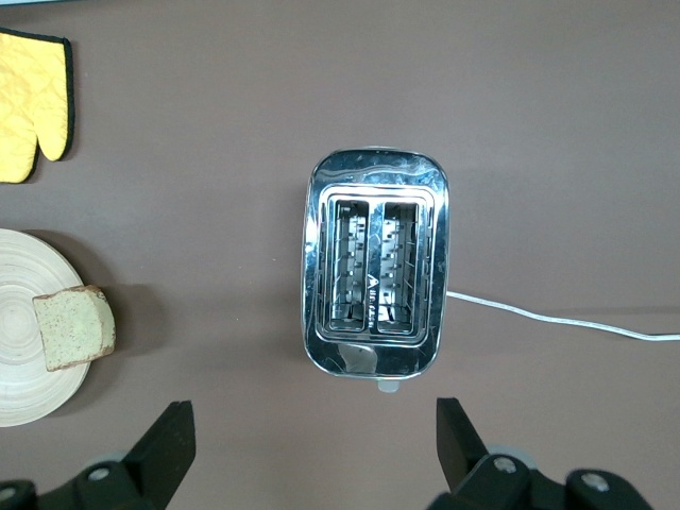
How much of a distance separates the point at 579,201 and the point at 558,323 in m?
0.18

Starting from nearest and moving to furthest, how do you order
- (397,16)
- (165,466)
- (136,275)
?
(165,466)
(397,16)
(136,275)

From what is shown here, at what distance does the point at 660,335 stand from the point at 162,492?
705 mm

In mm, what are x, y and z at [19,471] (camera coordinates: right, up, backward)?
(-535, -355, -677)

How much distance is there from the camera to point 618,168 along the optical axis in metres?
0.59

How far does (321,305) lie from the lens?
1.447 feet

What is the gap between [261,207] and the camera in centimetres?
62.2

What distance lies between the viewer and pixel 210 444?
65.1 centimetres

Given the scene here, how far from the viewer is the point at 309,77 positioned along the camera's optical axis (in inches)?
23.88

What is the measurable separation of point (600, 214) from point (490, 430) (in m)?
0.36

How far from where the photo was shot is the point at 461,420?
0.13m

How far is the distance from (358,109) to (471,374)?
0.43 metres

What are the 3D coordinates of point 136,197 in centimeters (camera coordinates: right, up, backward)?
(-31.9, 9.2, -63.4)

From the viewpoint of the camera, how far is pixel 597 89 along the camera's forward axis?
58.3cm

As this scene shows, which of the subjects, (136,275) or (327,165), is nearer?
(327,165)

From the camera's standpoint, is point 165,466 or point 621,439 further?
point 621,439

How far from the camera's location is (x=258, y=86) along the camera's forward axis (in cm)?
61.2

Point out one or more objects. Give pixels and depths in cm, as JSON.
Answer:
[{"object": "toaster", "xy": [377, 277], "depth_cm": 43.8}]
